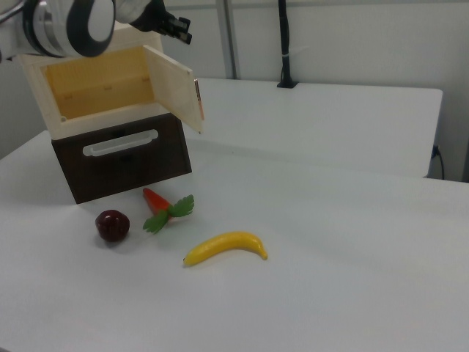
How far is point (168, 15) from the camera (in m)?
0.836
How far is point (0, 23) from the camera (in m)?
0.681
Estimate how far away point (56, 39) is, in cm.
67.9
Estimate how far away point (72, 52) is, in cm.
69.1
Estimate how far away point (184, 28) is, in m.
0.850
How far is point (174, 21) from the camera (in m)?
0.848
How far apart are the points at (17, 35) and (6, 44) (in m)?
0.027
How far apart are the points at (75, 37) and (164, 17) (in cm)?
21.3
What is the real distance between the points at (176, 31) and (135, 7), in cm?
14.6
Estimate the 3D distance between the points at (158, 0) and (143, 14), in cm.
4.4
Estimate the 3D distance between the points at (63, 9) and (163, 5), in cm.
21.8
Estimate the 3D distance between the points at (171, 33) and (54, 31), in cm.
26.7
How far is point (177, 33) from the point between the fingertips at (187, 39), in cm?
5.2
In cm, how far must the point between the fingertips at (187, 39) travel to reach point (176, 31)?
6.3
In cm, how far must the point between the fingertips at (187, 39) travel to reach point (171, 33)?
7.8
